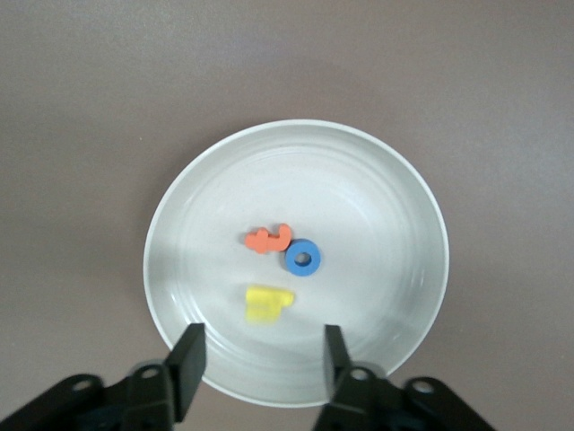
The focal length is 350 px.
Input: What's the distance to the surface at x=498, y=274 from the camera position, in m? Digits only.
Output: 0.261
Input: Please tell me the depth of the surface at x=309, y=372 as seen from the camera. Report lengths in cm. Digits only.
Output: 26.1
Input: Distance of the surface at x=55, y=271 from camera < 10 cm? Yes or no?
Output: no
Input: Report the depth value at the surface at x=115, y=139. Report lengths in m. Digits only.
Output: 0.224
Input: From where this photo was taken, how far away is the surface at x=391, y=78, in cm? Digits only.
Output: 22.5
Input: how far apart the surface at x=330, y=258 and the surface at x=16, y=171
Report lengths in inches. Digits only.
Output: 8.5
